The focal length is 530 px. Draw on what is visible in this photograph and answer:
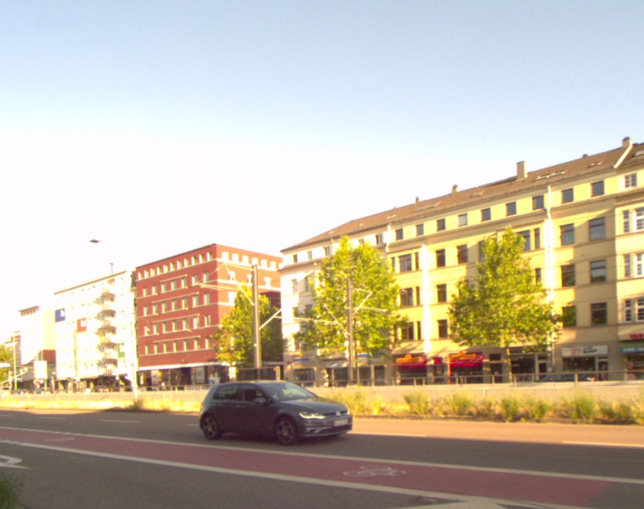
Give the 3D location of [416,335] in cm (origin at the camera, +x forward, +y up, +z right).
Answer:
(5261, -805, 949)

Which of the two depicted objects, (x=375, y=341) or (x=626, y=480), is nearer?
(x=626, y=480)

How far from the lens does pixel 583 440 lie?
10594mm

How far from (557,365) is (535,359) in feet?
6.30

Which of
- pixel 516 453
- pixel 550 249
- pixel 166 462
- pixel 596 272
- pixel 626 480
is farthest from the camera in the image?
pixel 596 272

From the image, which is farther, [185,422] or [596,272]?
[596,272]

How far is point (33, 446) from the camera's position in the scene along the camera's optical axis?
13782 mm

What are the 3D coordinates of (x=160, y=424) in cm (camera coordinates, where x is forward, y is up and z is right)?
(1854, -609, -587)

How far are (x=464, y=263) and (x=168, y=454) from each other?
43.7 m

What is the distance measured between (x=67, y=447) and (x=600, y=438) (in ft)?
42.6

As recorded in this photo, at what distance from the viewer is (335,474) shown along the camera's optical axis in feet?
27.0

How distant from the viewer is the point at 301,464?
373 inches

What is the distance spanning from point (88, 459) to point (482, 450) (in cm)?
854

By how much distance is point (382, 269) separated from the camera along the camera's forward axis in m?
49.0

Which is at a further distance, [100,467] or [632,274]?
[632,274]

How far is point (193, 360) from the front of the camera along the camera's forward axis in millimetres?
76671

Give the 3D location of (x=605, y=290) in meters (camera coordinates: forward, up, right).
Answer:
(43.12, -2.94, 22.56)

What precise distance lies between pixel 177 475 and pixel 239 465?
3.90 ft

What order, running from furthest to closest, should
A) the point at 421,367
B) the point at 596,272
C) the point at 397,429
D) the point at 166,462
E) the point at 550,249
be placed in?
1. the point at 421,367
2. the point at 596,272
3. the point at 550,249
4. the point at 397,429
5. the point at 166,462

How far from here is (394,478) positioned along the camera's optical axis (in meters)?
7.69

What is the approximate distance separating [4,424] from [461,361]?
39.1 meters

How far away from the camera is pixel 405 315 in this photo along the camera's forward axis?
52.4 meters

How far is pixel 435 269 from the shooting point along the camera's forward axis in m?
53.3
